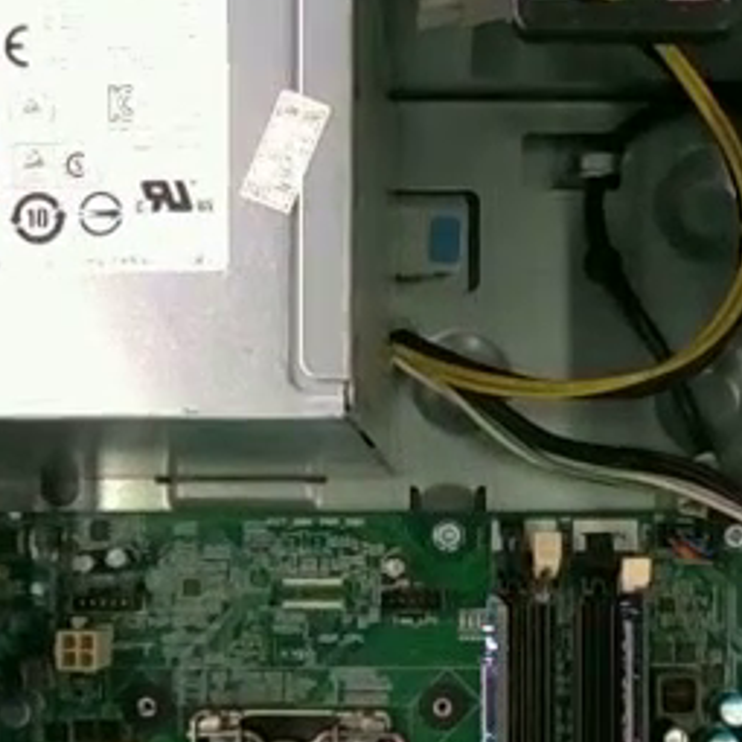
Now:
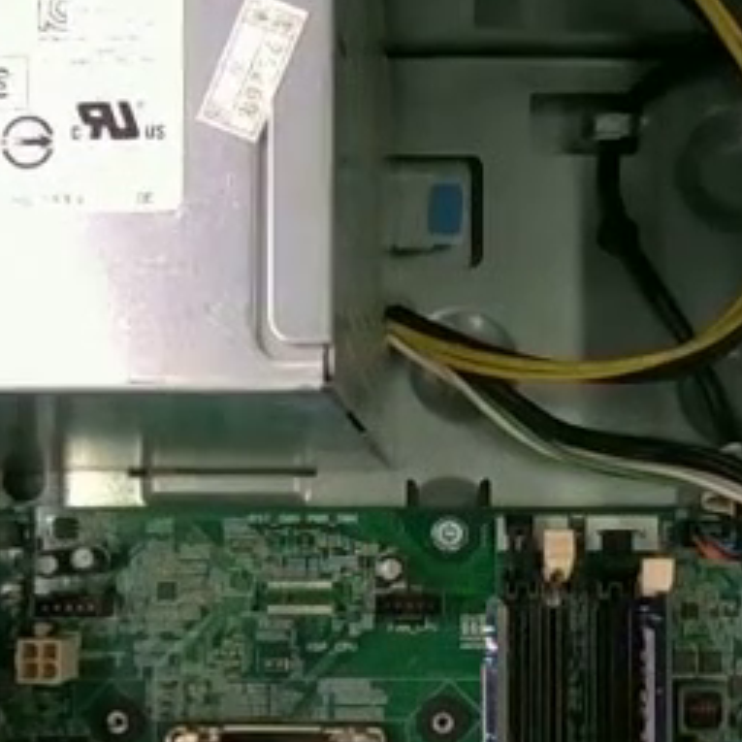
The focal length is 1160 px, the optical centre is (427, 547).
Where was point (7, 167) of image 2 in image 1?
[83, 234]
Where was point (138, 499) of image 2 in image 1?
[165, 503]
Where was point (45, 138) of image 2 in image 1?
[114, 210]
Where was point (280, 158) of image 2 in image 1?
[309, 226]
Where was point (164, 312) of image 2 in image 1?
[213, 354]
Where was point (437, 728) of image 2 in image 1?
[438, 712]
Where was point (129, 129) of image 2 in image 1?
[184, 203]
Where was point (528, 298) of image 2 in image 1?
[520, 318]
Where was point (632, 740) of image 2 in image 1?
[614, 723]
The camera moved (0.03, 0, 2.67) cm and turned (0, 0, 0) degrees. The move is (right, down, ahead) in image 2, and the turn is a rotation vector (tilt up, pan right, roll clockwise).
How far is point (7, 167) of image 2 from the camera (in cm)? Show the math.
Match in image 1: (83, 234)
Lens distortion: small
With the camera's turn undone = (83, 234) rotated by (0, 0, 0) degrees = (83, 234)
Disparity in x = 83 - 7 = 76 px
Pixels from centre = 83 - 427 = -344 px
Depth = (focal length · move right - pixels from centre · move ahead) / disparity = (1160 · 0.03 - (-344) · 2.67) / 76 = (34.8 - (-918.48)) / 76 = 953.28 / 76 = 12.5 cm
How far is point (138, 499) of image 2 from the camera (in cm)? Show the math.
Match in image 1: (165, 503)
Lens distortion: small
With the camera's turn undone = (165, 503) rotated by (0, 0, 0) degrees = (165, 503)
Disparity in x = 165 - 138 = 27 px
Pixels from centre = 165 - 427 = -262 px
Depth = (focal length · move right - pixels from centre · move ahead) / disparity = (1160 · 0.03 - (-262) · 2.67) / 27 = (34.8 - (-699.54)) / 27 = 734.34 / 27 = 27.2 cm
